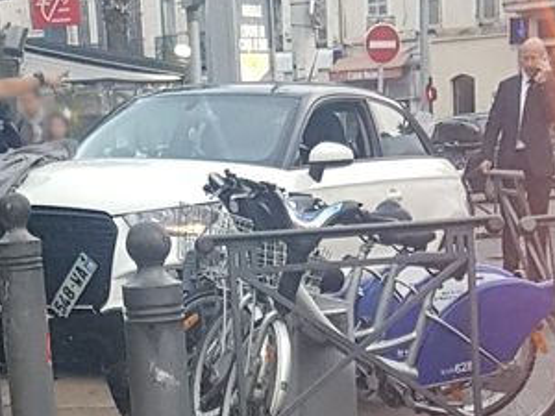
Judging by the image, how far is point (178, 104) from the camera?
24.3 ft

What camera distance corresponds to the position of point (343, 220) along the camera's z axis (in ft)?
16.8

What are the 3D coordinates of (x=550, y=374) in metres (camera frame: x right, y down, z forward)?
(1.20, 0.74, 5.33)

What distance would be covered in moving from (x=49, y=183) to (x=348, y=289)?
2058mm

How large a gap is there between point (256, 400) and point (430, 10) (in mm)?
40121

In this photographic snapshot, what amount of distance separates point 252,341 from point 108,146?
2.70 meters

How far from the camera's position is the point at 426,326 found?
16.3 feet

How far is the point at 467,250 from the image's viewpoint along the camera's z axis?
465 cm

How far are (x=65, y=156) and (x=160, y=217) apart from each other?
1.58 metres

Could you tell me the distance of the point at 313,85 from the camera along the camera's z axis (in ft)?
24.4

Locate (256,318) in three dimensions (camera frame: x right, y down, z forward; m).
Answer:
(-0.09, 0.46, 4.98)

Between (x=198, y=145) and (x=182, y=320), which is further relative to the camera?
(x=198, y=145)

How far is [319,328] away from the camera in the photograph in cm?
479

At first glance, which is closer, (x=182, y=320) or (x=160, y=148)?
(x=182, y=320)

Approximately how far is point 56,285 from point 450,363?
2205 millimetres

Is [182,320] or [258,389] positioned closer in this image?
[182,320]

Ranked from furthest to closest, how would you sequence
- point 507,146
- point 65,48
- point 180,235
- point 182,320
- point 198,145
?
point 65,48 > point 507,146 > point 198,145 > point 180,235 > point 182,320

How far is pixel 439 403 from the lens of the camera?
15.9ft

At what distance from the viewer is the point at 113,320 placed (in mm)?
6053

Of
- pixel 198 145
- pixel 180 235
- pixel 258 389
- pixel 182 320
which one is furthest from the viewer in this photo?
pixel 198 145

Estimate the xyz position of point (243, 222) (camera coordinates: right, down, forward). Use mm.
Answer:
(-155, 67, 5374)

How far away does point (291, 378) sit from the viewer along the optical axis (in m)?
4.82

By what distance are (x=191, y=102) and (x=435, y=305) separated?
2788 mm
